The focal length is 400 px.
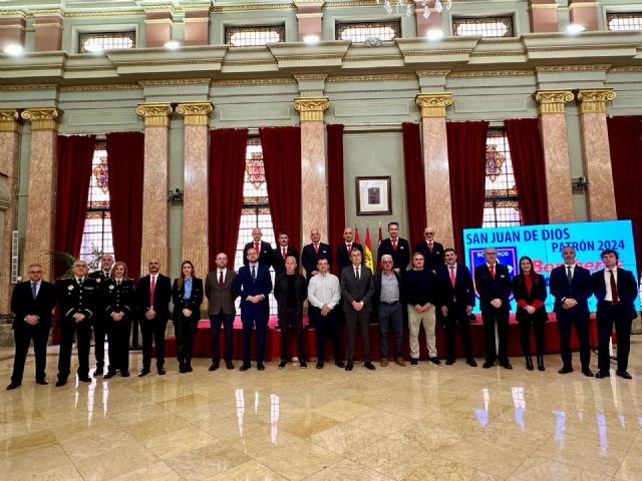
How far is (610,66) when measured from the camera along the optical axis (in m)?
6.92

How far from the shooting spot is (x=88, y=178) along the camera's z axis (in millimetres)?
7043

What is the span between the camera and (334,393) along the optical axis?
348 centimetres

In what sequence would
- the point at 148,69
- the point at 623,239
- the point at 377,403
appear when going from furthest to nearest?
the point at 148,69, the point at 623,239, the point at 377,403

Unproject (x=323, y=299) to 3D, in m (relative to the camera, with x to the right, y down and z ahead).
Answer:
(0.03, 0.67, 4.55)

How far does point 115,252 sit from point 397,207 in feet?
16.2

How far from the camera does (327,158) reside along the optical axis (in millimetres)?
6973

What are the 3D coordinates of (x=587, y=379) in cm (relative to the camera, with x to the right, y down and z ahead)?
(256, 133, 381)

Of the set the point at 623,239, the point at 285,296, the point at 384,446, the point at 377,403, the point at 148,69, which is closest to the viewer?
the point at 384,446

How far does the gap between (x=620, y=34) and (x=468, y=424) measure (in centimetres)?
735

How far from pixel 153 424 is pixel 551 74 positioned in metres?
7.87

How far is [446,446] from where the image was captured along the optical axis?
2371 millimetres

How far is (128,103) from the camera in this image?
23.7ft

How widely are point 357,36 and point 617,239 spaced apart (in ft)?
17.9

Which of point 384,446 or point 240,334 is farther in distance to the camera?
point 240,334

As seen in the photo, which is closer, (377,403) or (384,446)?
(384,446)

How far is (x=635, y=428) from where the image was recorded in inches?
103

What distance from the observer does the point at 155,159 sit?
22.7ft

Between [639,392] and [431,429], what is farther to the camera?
[639,392]

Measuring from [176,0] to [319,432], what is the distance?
760cm

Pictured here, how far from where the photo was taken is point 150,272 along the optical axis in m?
4.50

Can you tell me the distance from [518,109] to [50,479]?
781cm

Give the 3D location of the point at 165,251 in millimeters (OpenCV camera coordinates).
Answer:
(-2646, 179, 6730)
